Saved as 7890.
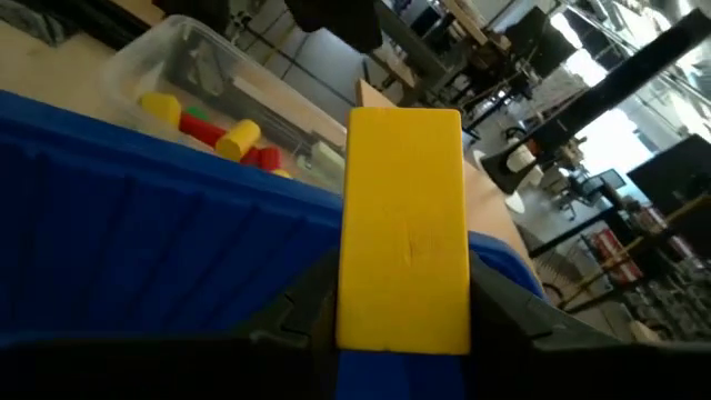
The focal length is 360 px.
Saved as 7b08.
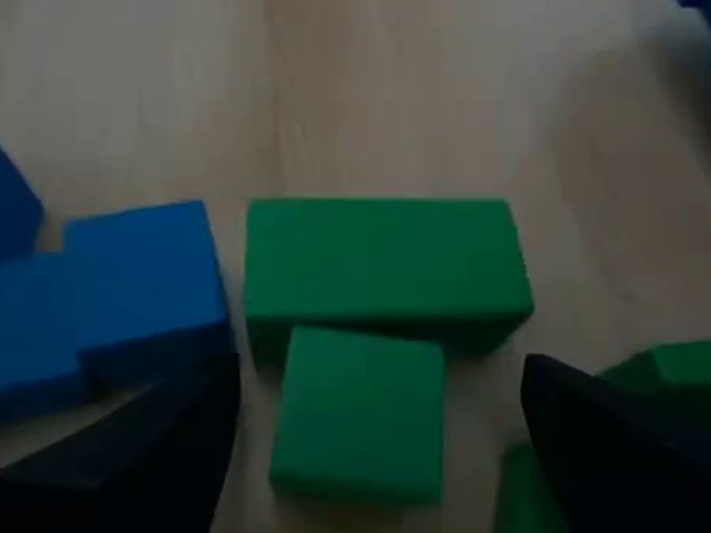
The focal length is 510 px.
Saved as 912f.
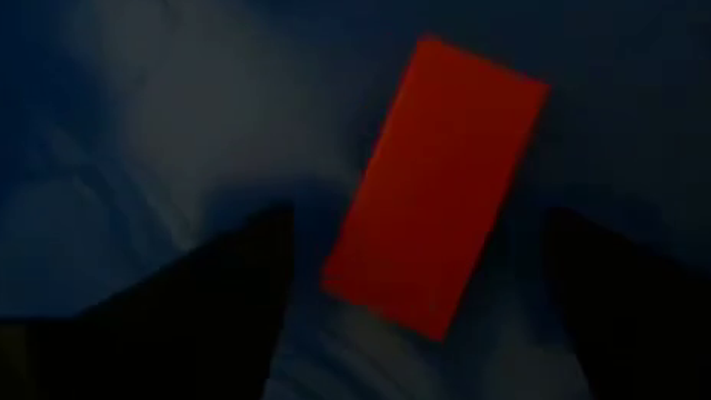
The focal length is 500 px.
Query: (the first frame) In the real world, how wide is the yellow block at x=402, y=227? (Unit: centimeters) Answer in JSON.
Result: {"result_cm": 2.9}
